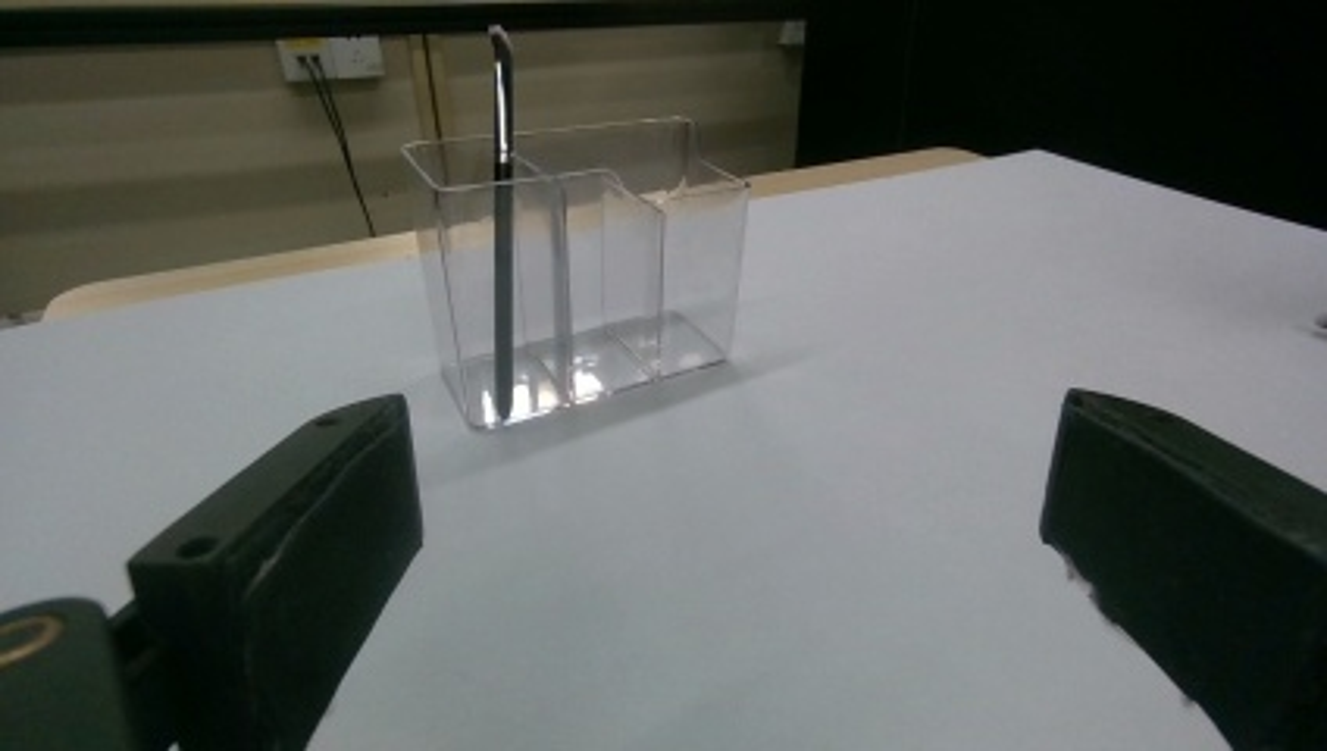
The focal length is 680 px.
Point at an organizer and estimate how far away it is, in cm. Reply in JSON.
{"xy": [627, 214], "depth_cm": 25.6}
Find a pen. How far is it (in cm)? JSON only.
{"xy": [505, 283], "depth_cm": 24.6}
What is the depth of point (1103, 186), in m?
0.58
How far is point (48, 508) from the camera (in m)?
0.24
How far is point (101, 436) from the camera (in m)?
0.27
